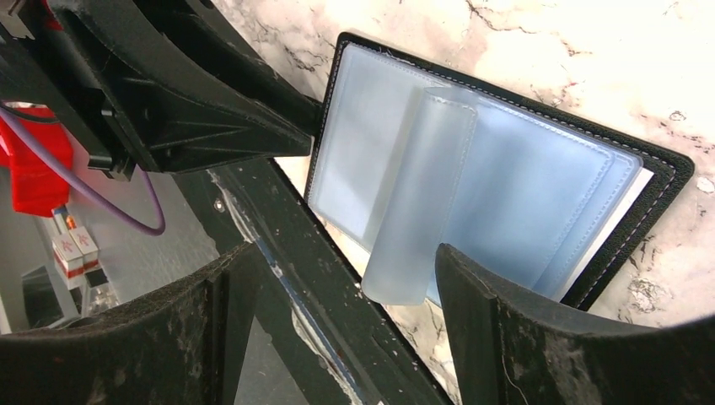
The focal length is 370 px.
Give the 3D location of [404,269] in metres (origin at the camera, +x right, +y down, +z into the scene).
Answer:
(0.019, 0.028, 0.158)

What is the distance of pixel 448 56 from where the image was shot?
15.9cm

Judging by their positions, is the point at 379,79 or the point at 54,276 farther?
the point at 54,276

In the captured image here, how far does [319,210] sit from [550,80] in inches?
5.34

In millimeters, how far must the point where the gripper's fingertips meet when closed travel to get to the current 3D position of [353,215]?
53

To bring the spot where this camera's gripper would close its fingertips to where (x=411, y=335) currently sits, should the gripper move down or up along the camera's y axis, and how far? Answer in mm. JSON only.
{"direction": "down", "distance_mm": 55}

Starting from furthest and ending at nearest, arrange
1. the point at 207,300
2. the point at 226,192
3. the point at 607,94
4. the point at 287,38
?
the point at 226,192
the point at 287,38
the point at 607,94
the point at 207,300

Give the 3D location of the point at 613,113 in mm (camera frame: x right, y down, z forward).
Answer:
(88, -32, 125)

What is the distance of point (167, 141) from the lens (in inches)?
6.74

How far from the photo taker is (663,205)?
119mm

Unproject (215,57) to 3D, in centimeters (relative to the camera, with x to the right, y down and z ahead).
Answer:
(-7.0, -7.1, 17.6)

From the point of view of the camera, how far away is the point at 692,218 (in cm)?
11.7

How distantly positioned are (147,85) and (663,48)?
0.186 meters

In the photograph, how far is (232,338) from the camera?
0.379 ft

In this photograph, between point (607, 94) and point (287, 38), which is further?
point (287, 38)

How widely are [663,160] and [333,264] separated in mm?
176

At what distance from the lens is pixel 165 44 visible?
5.41 inches

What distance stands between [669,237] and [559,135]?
49 millimetres

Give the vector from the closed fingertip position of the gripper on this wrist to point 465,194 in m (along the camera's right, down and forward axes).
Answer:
(0.051, -0.023, 0.007)

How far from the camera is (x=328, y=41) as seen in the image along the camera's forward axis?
0.663 feet

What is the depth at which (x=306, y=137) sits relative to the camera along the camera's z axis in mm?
195

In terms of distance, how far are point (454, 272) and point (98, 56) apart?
14.0 centimetres

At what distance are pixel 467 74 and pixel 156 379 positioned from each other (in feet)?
0.490

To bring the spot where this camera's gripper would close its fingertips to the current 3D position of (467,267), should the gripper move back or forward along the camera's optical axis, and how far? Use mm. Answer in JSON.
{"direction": "back", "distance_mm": 38}

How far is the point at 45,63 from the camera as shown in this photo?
0.127 m

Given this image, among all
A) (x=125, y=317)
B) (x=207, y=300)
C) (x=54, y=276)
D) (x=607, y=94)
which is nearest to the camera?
(x=125, y=317)

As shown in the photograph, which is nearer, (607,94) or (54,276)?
(607,94)
